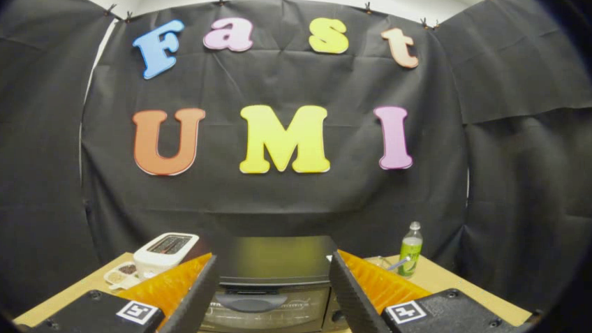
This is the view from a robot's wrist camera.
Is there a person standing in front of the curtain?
No, nobody is standing there.
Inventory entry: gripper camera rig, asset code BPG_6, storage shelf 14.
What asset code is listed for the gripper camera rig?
Asset code BPG_6
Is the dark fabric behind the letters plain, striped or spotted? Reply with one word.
Plain
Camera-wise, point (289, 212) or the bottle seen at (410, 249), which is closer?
The bottle seen at (410, 249).
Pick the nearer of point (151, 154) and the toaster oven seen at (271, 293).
The toaster oven seen at (271, 293).
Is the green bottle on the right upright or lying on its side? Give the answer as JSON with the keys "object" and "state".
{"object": "green bottle", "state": "upright"}
